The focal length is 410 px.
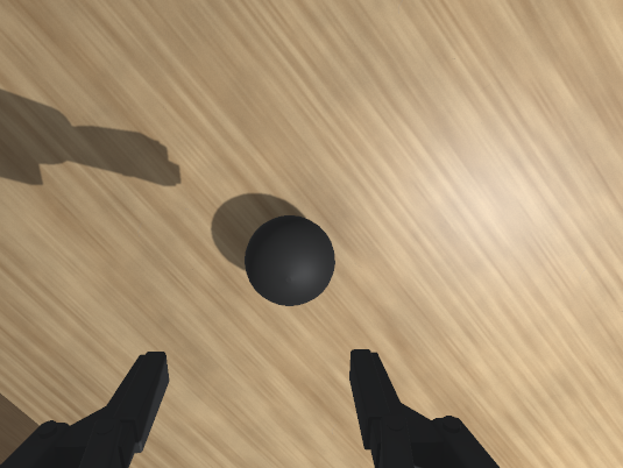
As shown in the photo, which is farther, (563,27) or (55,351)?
(55,351)

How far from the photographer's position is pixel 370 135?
0.260 metres

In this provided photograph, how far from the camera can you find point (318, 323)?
30.4cm

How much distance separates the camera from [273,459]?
345 mm

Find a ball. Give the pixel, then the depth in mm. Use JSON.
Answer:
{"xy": [289, 260], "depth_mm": 228}

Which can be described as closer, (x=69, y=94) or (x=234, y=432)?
(x=69, y=94)

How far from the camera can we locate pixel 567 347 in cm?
31.5

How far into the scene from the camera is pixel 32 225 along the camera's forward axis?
0.273 meters

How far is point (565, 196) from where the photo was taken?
0.277 meters

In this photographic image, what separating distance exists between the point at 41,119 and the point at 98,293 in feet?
0.413

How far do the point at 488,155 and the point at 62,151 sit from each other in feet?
0.912

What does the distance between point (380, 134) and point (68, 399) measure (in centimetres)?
31.7

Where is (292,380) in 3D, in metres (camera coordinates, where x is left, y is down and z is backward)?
(0.015, 0.114, -0.320)

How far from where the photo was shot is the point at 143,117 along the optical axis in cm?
25.2

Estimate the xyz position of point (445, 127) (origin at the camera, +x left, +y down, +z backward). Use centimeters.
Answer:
(-8.4, -6.8, -26.0)

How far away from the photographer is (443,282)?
0.968 feet

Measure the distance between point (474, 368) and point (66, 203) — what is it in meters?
0.320
